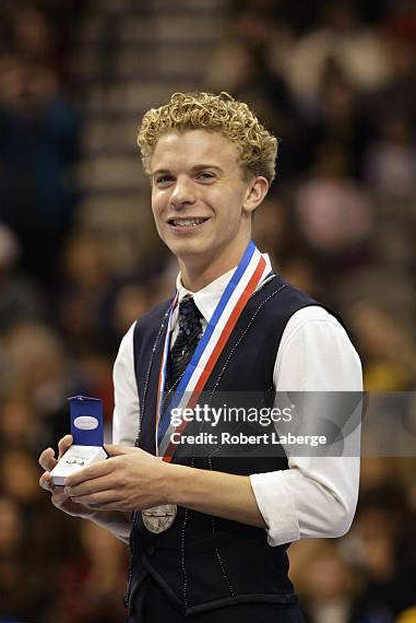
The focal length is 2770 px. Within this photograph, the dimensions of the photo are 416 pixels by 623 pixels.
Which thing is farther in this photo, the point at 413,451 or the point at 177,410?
the point at 413,451

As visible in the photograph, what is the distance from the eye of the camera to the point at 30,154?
16750mm

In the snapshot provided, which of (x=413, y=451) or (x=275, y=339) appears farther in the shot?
(x=413, y=451)

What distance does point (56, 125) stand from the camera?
1673cm

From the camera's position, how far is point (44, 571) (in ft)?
38.9

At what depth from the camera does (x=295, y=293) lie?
5.71 metres

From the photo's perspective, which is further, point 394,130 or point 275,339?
point 394,130

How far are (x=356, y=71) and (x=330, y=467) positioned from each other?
12268 millimetres

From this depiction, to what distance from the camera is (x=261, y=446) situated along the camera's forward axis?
18.1ft

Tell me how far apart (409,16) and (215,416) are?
13.0 meters

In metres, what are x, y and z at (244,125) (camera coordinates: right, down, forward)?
(0.07, -0.39, 5.77)

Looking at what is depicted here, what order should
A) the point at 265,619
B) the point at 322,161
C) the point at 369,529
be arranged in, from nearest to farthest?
the point at 265,619, the point at 369,529, the point at 322,161

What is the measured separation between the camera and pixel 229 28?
60.5 ft

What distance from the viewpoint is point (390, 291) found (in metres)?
15.8

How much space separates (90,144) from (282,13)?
158 centimetres

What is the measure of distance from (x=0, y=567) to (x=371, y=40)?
7061mm

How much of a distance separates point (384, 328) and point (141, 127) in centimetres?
789

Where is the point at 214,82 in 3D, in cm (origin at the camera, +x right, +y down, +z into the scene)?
(4, -142, 1716)

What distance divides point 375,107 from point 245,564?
11.8 metres

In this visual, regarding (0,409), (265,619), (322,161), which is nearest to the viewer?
(265,619)

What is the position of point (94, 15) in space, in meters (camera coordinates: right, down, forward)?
(-0.83, -2.15, 20.14)

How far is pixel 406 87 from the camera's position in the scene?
17079 mm

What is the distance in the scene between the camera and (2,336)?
15516mm
